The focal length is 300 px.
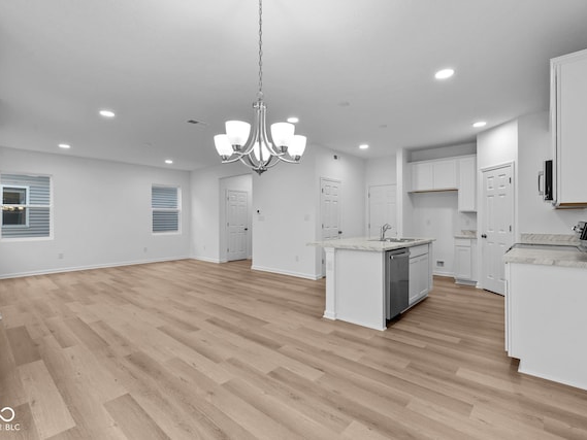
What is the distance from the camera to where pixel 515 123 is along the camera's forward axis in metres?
4.33

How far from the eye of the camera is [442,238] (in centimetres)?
623

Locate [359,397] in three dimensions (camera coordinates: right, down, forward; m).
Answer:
(0.45, 1.20, 2.03)

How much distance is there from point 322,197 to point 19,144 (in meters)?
5.98

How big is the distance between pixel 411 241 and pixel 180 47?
342 cm

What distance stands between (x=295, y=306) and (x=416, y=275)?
1.68 metres

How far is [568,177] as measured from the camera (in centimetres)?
216

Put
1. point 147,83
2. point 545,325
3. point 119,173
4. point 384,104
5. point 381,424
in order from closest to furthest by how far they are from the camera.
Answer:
1. point 381,424
2. point 545,325
3. point 147,83
4. point 384,104
5. point 119,173

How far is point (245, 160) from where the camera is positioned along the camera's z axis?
285cm

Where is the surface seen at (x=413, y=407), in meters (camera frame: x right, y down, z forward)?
(0.77, 1.20, 1.92)

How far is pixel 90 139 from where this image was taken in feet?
18.1

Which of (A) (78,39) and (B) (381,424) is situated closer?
(B) (381,424)

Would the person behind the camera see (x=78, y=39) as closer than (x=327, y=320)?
Yes

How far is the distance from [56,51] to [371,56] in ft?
9.04

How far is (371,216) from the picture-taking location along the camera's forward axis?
23.4ft

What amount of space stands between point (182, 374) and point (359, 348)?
1541mm

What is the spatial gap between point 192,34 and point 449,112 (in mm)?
3420

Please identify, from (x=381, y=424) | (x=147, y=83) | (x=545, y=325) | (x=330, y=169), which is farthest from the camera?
(x=330, y=169)

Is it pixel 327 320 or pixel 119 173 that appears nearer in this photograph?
pixel 327 320

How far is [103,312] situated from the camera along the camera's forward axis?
387 centimetres

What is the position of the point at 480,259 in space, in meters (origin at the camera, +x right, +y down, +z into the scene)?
(3.17, 0.67, 5.06)

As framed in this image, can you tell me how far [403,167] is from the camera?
621 centimetres

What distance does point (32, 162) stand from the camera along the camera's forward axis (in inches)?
250
